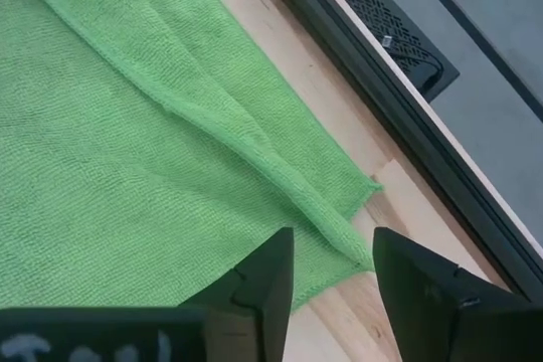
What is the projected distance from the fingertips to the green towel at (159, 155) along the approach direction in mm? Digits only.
80

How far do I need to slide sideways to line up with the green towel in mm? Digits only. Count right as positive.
-92

